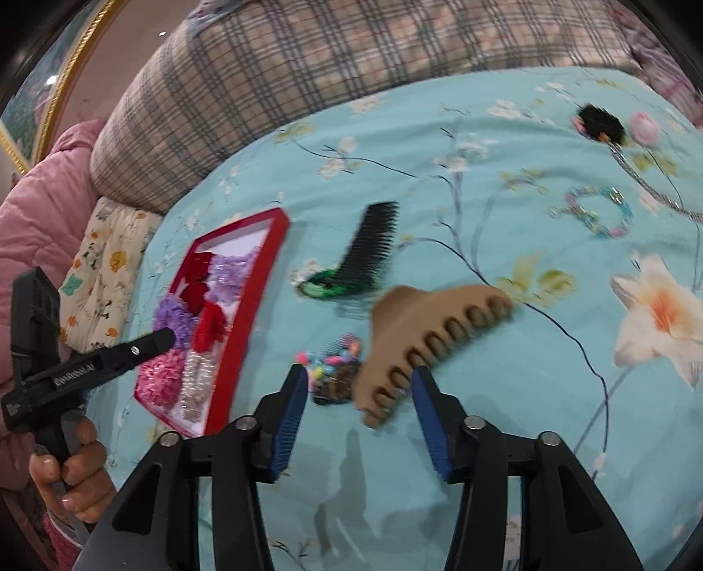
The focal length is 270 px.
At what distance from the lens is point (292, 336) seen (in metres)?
0.253

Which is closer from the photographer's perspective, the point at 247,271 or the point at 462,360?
the point at 462,360

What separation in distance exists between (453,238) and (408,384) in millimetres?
129

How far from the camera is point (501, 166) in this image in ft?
0.712

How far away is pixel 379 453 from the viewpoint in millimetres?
152

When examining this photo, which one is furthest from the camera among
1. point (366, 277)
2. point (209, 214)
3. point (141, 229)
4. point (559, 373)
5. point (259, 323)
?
point (141, 229)

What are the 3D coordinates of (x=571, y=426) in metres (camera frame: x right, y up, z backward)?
(0.110, -0.063, -0.095)

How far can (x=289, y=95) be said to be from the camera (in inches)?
14.69

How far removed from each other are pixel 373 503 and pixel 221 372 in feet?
0.578

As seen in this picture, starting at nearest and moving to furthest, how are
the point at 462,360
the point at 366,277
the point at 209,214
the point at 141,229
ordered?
the point at 462,360
the point at 366,277
the point at 209,214
the point at 141,229

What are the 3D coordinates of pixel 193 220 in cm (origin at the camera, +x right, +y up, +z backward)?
(-32.8, 16.6, -46.3)

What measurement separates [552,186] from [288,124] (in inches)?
17.12

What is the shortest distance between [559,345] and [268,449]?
160 mm

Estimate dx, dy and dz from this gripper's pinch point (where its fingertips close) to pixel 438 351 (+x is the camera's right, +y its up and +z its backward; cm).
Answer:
(4.8, 0.7, -2.9)

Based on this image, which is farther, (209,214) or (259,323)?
(209,214)

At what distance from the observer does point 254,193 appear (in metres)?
0.397

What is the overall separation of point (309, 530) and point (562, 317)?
8.80 inches

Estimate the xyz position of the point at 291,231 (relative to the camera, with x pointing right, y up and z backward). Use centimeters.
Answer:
(-8.3, 9.2, -33.4)

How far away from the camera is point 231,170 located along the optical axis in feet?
1.467

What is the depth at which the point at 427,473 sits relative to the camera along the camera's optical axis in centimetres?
12.8

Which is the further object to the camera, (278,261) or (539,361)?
(278,261)

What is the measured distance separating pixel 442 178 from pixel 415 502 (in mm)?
282

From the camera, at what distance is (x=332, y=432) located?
0.600ft

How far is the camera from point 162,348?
0.173 m

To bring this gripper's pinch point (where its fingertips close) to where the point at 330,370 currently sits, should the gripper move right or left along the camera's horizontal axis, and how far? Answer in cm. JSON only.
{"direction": "left", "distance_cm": 2.2}

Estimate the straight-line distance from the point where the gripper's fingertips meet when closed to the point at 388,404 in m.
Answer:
0.041

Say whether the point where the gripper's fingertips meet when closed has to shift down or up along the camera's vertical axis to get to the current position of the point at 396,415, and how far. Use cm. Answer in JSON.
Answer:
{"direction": "down", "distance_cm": 3.4}
